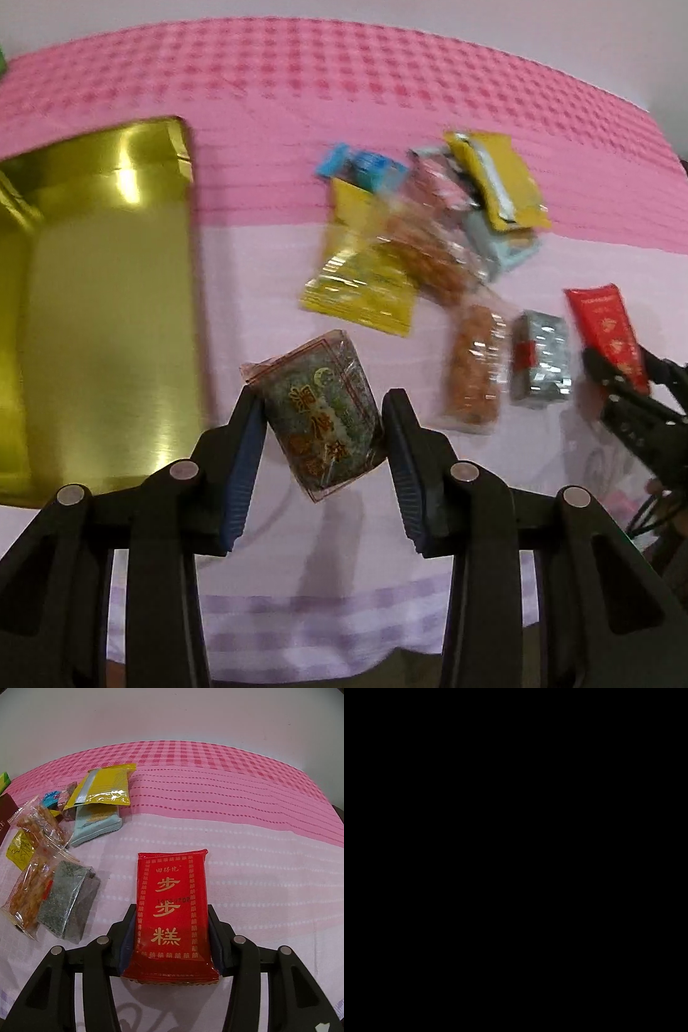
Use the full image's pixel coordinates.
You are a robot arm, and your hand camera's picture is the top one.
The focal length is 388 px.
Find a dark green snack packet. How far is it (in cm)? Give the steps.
Pixel: (314, 393)
Edges: (276, 436), (369, 387)
Size in the image = sqrt((369 - 276)**2 + (436 - 387)**2) = 105 px
Actual size ~ 3.1 cm
Depth = focal length * actual size / size in the image = 388 * 3.1 / 105 = 11.5 cm
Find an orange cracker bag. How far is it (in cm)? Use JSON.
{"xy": [474, 367], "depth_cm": 21.9}
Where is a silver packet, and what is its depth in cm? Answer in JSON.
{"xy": [540, 364], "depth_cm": 22.7}
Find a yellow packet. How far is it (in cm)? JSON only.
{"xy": [361, 279], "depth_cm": 24.9}
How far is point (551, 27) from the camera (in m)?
0.364
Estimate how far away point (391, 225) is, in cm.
23.3
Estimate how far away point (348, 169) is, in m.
0.278
